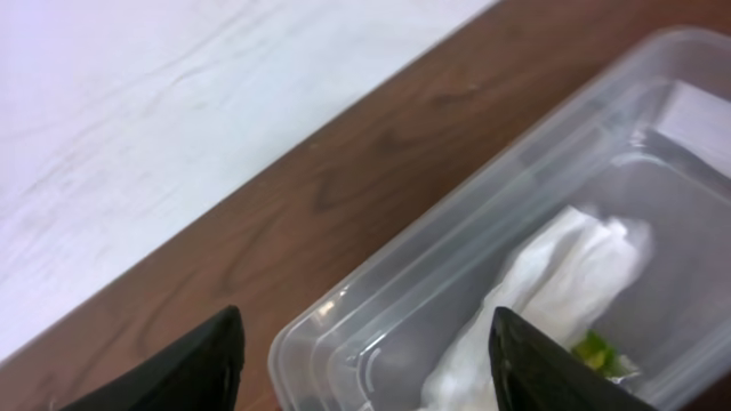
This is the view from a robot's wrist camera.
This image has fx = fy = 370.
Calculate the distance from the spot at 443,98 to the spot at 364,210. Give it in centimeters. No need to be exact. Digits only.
15
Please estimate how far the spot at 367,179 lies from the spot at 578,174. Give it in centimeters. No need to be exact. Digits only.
19
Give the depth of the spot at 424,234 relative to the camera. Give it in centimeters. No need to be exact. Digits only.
23
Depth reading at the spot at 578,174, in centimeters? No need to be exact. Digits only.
28
